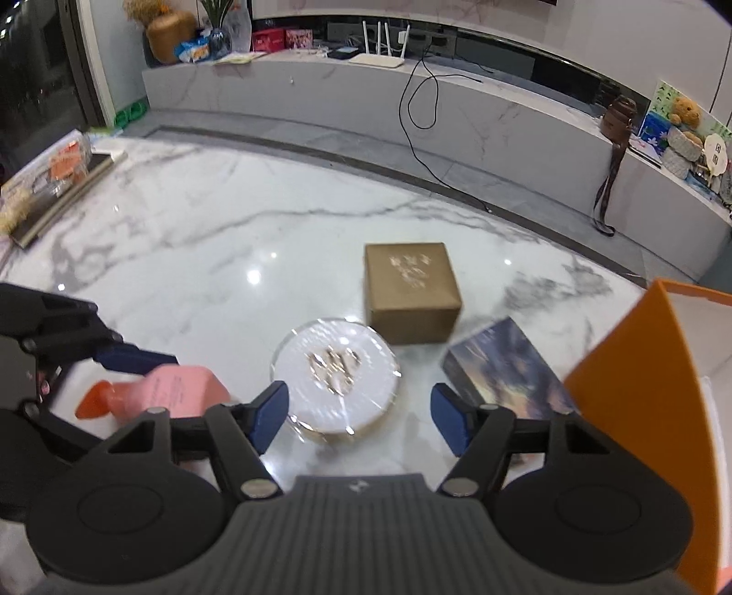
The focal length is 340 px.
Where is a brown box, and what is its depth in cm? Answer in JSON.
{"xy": [410, 293], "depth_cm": 20.7}
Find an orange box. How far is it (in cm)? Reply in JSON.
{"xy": [641, 389], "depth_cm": 12.5}
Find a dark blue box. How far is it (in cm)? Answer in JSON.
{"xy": [503, 366], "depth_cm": 19.9}
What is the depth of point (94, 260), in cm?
28.3
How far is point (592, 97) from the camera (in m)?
0.907
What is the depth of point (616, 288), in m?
0.274
